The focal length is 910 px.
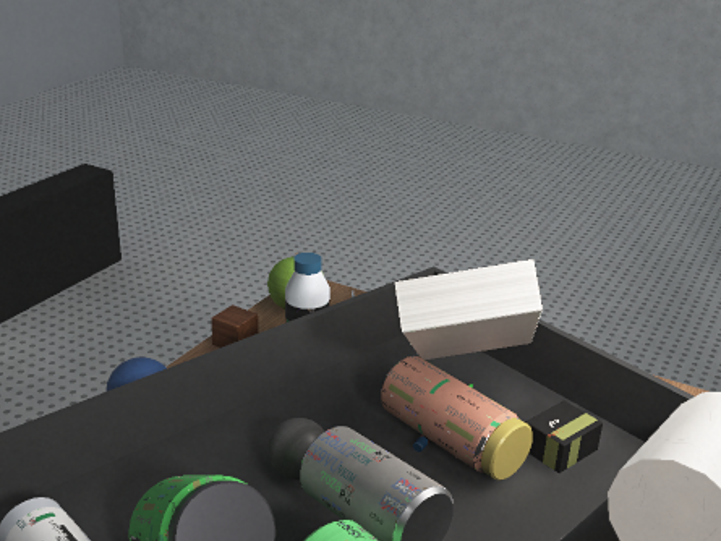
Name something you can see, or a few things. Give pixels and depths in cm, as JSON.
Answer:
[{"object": "ball", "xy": [292, 444], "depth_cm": 81.8}, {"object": "box", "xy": [564, 436], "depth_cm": 86.2}]

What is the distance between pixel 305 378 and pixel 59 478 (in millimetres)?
281

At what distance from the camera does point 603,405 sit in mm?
943

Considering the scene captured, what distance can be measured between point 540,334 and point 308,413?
26.6 centimetres

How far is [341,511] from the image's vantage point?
72.4cm

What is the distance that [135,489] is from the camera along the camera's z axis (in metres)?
0.829

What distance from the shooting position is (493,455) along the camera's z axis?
0.820 metres

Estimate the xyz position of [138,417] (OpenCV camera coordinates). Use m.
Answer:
(-0.209, 0.139, 0.866)

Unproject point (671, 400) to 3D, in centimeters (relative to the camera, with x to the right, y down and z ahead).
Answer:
(30.5, 12.9, 87.6)

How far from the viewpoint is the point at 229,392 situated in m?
0.934

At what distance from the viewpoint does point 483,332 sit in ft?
2.690

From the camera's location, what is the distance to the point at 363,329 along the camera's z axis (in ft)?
3.415

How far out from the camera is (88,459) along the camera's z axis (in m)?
0.845
